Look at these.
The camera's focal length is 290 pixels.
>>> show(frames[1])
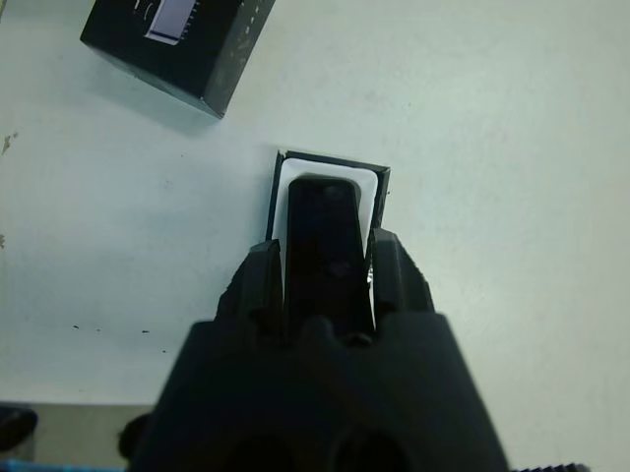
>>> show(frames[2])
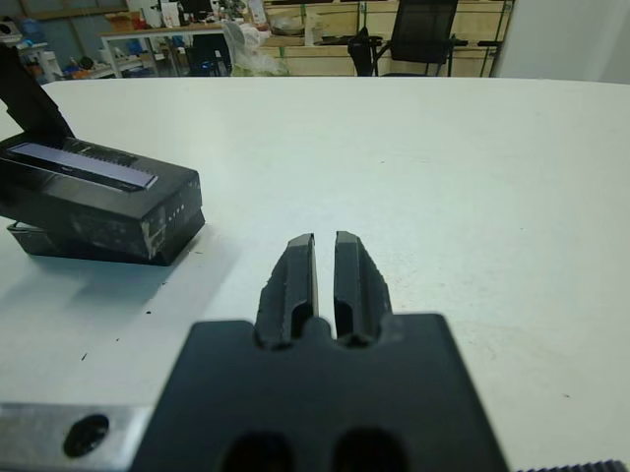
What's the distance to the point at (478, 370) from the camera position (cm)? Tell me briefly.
It's about 12.1 centimetres away.
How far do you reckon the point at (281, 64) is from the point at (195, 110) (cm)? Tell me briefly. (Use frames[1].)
Approximately 4.6 centimetres.
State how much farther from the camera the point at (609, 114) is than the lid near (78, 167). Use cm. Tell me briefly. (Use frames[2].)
My estimate is 21.2 centimetres.
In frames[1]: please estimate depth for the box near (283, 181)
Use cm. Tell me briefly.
Roughly 12.3 centimetres.
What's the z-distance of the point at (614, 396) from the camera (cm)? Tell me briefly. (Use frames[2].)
11.0 centimetres from the camera.
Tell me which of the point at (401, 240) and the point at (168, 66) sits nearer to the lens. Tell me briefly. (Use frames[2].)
The point at (401, 240) is closer to the camera.
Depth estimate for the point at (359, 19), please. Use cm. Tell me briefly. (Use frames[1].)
It's about 13.7 centimetres away.
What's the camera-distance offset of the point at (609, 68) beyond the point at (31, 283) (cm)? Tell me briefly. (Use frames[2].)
The gap is 144.3 centimetres.
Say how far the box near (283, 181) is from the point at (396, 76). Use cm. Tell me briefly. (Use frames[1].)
It's about 7.8 centimetres.
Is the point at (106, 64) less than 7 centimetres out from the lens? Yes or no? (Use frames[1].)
No.
